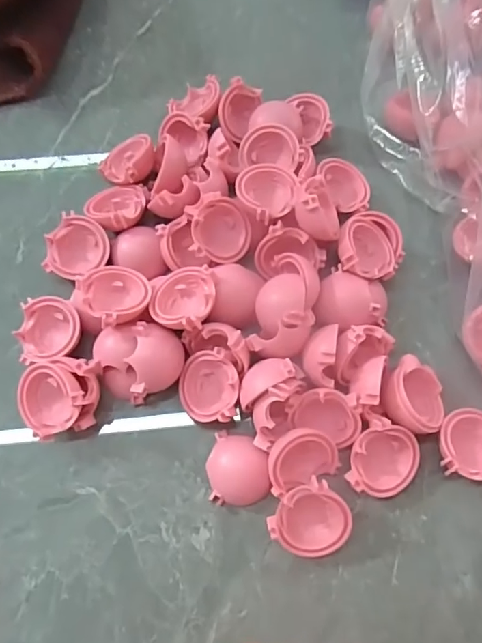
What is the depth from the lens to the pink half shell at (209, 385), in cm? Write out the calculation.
Edge pixels: (209, 350), (209, 423)
True size across the line of sight: about 3.2 cm
Apparent size = 423 - 350 = 73 px
Focal length: about 500 px
Distance = focal length * true size / apparent size = 500 * 3.2 / 73 = 21.9 cm
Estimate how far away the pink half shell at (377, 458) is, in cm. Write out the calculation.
Edge pixels: (395, 424), (372, 496)
True size across the line of sight: about 3.2 cm
Apparent size = sqrt((395 - 372)^2 + (496 - 424)^2) = 76 px
Distance = focal length * true size / apparent size = 500 * 3.2 / 76 = 21.1 cm
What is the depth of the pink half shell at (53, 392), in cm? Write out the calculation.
Edge pixels: (17, 397), (100, 397)
True size across the line of sight: about 3.5 cm
Apparent size = 100 - 17 = 83 px
Distance = focal length * true size / apparent size = 500 * 3.5 / 83 = 21.1 cm
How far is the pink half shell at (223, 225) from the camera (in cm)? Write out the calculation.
Edge pixels: (219, 194), (219, 263)
True size across the line of sight: about 3.3 cm
Apparent size = 263 - 194 = 69 px
Distance = focal length * true size / apparent size = 500 * 3.3 / 69 = 23.9 cm
